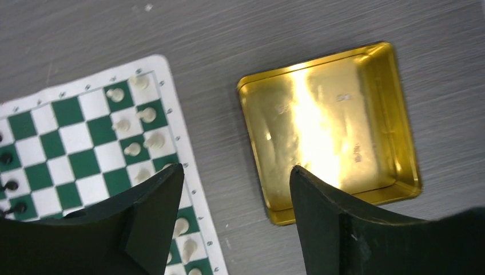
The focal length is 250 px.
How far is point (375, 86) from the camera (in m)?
0.30
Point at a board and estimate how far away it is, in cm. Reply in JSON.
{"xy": [70, 168], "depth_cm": 33.9}
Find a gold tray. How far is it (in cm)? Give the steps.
Position in the image: (325, 116)
Edges: (253, 152), (407, 117)
Size in pixels = √((407 - 253)² + (152 - 117)²) = 158 px
True size ≈ 17.9 cm
Distance = focal length · true size / size in pixels = 250 · 17.9 / 158 = 28.3 cm
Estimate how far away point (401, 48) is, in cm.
30.4
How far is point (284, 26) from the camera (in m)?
0.31
